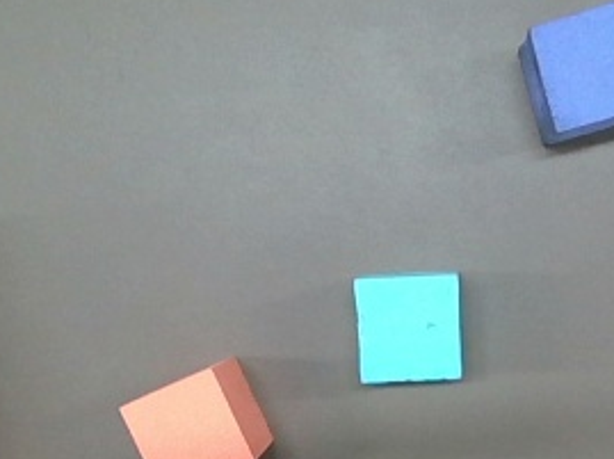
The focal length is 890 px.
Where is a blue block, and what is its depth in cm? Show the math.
Pixel: (587, 67)
Edge pixels: (572, 16), (606, 130)
Size in pixels = √((606 - 572)² + (130 - 16)²) = 119 px
Actual size ≈ 6.3 cm
Distance from the camera = focal length × actual size / size in pixels = 890 × 6.3 / 119 = 47.1 cm
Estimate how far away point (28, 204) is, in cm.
54.8
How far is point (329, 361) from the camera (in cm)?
56.0
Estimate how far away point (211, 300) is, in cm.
55.5
